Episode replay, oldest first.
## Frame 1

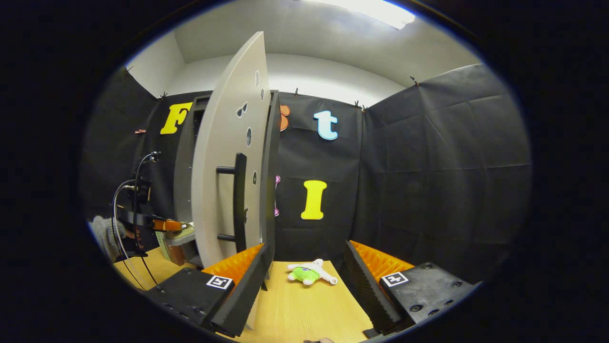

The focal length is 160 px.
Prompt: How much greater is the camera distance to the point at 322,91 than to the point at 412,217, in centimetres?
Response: 52.9 centimetres.

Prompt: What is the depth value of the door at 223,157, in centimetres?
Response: 17.5 centimetres.

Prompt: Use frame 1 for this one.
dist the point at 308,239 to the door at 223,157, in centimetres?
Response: 102.1 centimetres.

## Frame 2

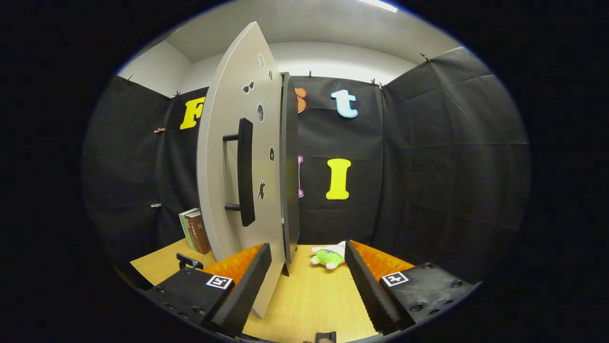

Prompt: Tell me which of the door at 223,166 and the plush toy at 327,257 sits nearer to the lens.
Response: The door.

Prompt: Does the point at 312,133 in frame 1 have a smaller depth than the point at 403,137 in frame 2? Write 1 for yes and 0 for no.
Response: 0

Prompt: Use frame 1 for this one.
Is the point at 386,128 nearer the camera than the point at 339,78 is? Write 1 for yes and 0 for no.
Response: 1

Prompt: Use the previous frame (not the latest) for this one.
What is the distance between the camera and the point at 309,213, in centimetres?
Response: 103.3 centimetres.

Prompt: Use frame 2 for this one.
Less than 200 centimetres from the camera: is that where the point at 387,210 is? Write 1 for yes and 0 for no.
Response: 1

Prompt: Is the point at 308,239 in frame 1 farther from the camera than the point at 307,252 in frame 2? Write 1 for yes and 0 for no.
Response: 1

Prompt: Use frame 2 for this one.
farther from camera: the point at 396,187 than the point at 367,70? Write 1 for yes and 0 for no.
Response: 0

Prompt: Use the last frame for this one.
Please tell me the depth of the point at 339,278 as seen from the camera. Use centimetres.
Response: 52.5 centimetres.

